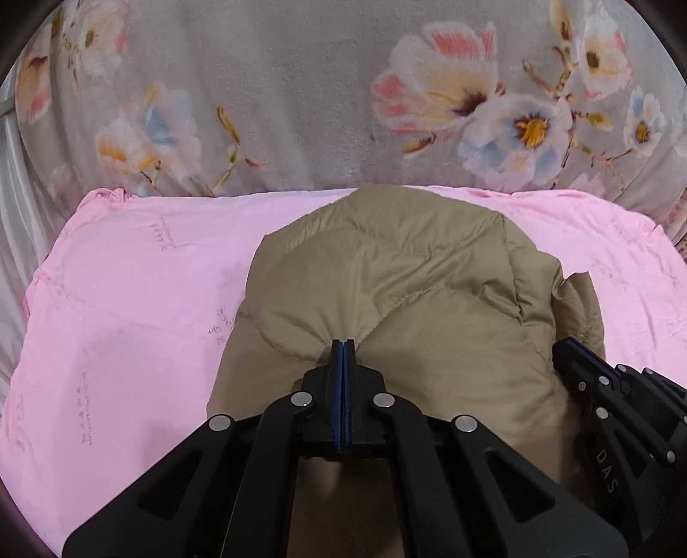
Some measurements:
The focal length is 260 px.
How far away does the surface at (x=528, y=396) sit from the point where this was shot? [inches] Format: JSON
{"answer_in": 3.4}
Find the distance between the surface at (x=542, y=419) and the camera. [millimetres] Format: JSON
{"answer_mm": 78}
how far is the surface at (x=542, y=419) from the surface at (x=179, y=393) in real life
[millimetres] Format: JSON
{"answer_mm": 271}
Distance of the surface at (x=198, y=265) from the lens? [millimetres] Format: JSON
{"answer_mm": 301}
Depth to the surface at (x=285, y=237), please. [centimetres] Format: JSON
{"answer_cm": 17.6}
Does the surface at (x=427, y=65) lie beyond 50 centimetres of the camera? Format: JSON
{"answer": false}
